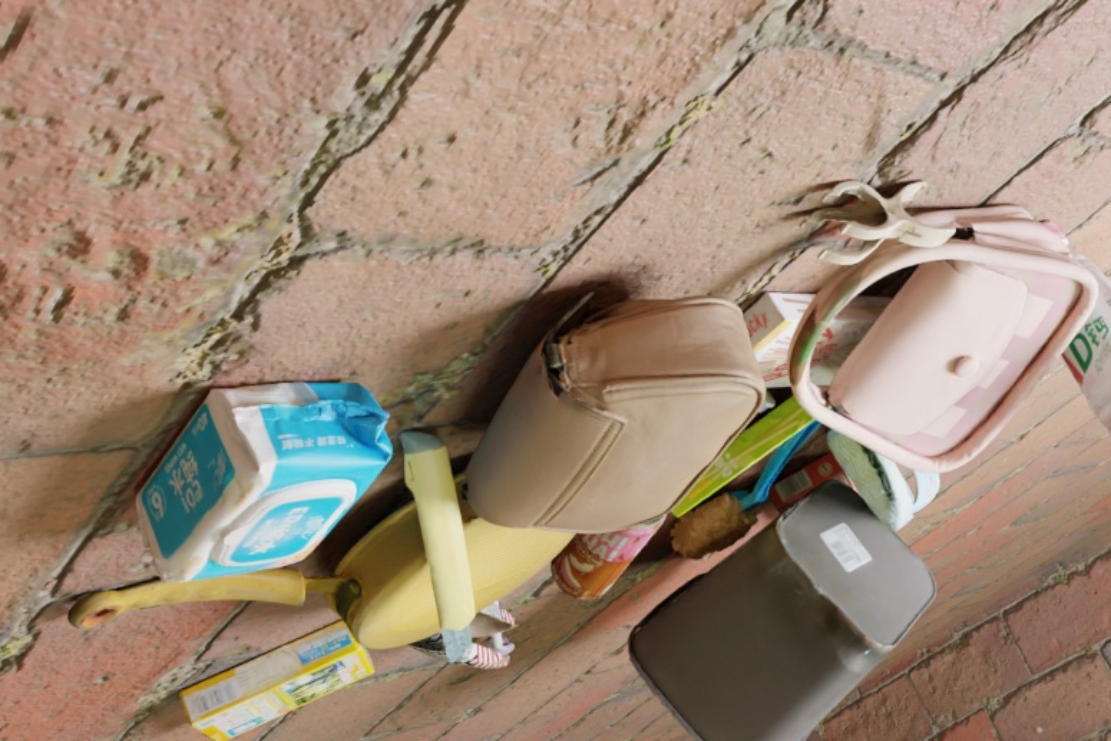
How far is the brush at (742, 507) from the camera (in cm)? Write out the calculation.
Edge pixels: (672, 550), (820, 425)
Actual size across the line of sight ≈ 17.6 cm
Size in the image = √((820 − 672)² + (550 − 425)²) = 194 px
Focal length ≈ 1320 px
Depth = focal length × actual size ÷ size in the image = 1320 × 17.6 ÷ 194 = 119.8 cm
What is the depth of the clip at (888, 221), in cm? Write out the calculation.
Edge pixels: (817, 256), (955, 226)
Actual size across the line of sight ≈ 8.5 cm
Size in the image = √((955 − 817)² + (256 − 226)²) = 141 px
Depth = focal length × actual size ÷ size in the image = 1320 × 8.5 ÷ 141 = 79.6 cm
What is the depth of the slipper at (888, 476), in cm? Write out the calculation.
Edge pixels: (827, 441), (940, 488)
Actual size across the line of sight ≈ 11.4 cm
Size in the image = √((940 − 827)² + (488 − 441)²) = 122 px
Depth = focal length × actual size ÷ size in the image = 1320 × 11.4 ÷ 122 = 123.3 cm
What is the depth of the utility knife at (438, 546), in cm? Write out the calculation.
Edge pixels: (417, 431), (470, 657)
Actual size across the line of sight ≈ 14.9 cm
Size in the image = √((470 − 417)² + (657 − 431)²) = 232 px
Depth = focal length × actual size ÷ size in the image = 1320 × 14.9 ÷ 232 = 84.8 cm
